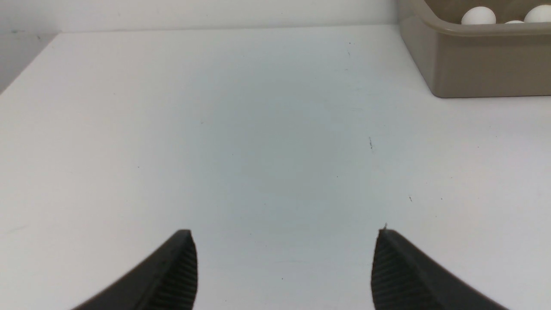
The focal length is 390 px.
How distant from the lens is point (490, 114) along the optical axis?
15.69 inches

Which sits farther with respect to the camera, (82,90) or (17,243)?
(82,90)

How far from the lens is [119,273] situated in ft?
0.879

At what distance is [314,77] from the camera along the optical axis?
459 millimetres

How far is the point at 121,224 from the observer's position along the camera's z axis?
300 mm

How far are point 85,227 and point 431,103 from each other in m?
0.349

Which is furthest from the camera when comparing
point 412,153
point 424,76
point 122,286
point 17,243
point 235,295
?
point 424,76

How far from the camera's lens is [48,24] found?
0.555 meters

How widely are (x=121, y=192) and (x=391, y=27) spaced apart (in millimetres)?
432

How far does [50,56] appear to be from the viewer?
1.662ft

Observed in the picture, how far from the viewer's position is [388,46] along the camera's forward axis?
514 millimetres

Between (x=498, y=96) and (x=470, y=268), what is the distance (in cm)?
23.0

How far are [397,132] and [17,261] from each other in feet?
1.094

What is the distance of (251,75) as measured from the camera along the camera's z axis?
465 mm

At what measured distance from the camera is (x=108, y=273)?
26.8 cm

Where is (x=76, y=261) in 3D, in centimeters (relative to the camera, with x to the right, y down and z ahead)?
(-14.2, 7.1, 27.6)

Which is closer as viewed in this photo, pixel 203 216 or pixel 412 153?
pixel 203 216

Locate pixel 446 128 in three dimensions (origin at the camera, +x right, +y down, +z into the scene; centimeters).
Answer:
(16.6, -3.1, 38.2)

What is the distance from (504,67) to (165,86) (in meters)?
0.357

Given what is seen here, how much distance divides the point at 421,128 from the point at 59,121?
36.6cm

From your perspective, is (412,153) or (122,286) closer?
(122,286)

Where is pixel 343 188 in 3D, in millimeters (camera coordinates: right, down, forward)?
(55, 24, 325)

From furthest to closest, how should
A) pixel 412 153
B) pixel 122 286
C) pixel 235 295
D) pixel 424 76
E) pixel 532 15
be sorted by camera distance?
1. pixel 532 15
2. pixel 424 76
3. pixel 412 153
4. pixel 235 295
5. pixel 122 286
